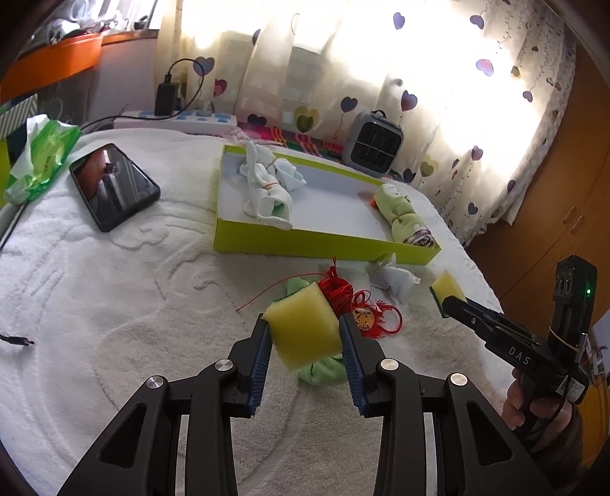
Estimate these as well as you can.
Prompt: The green cloth roll at (322, 372) closer than the power strip at (175, 118)? Answer yes or no.
Response: yes

Prompt: How much farther from the viewer is the black phone at (114, 187) than the yellow sponge at (303, 328)? Round it. Write numbers in words.
Response: seven centimetres

Prompt: What distance is there between pixel (230, 77) and the red tasselled charm at (362, 313)? Round it. Write numbers in words.
Response: fifty-three centimetres

Prompt: Work out how far the red tasselled charm at (362, 313) is from the camera's viewpoint. Round it. Write numbers in words.
Response: nineteen centimetres

Prompt: Give the depth of the grey heater at (372, 145) relative to the camera. Round it. Write numbers in words.
Response: forty-three centimetres

Prompt: How far is the green cloth roll at (322, 372) to the black phone at (114, 187)? Round it. Write numbers in words.
Response: twenty-six centimetres

